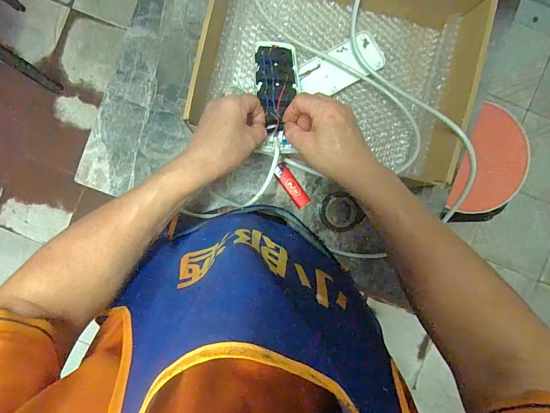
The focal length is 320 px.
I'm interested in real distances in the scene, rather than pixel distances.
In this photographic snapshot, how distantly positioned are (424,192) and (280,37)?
0.35 metres

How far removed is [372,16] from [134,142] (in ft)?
1.43

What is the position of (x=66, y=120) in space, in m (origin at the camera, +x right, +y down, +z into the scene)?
(-0.813, -0.336, 1.167)

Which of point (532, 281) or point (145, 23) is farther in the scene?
point (532, 281)

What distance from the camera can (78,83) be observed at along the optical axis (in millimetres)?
1161

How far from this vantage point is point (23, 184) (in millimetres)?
1138

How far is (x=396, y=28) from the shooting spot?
1.762 ft

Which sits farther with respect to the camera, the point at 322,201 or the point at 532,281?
the point at 532,281

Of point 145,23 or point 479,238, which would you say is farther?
point 479,238

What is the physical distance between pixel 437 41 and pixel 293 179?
31.4 centimetres

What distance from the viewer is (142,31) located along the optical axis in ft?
1.66

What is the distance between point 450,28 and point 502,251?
113.7 centimetres

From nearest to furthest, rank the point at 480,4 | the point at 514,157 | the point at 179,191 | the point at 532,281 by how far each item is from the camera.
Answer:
the point at 179,191, the point at 480,4, the point at 514,157, the point at 532,281

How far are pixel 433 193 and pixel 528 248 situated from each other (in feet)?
3.45

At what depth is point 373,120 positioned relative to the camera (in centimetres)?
54.1

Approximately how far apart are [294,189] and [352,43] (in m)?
0.25

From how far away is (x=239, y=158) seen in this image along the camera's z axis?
1.189 ft

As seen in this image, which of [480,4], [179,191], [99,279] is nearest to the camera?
[99,279]

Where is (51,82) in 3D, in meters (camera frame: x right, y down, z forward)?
(-0.850, -0.472, 1.132)

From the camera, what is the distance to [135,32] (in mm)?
506

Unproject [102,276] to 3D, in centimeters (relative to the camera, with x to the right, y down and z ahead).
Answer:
(-16.2, 6.6, 28.4)

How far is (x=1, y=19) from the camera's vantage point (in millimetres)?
1066

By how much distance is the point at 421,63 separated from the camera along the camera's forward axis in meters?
0.55
